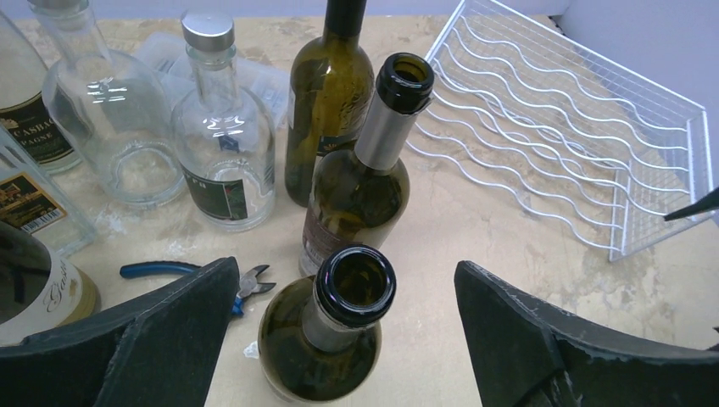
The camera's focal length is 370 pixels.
> How far is it, along the gripper's heading, from the fingertips to the dark-capped bottle located at (360,190)? [inches]
The dark-capped bottle located at (360,190) is 4 inches ahead.
> Should you shift left or right to be lined up with the pliers?
Looks like left.
> If the hand keeps moving straight where it points, how far until the fingertips are level with the pliers? [inches]
About 5 inches.
> From fingertips to the wine bottle located at (328,297), what's the distance? [inches]
1 inch away.
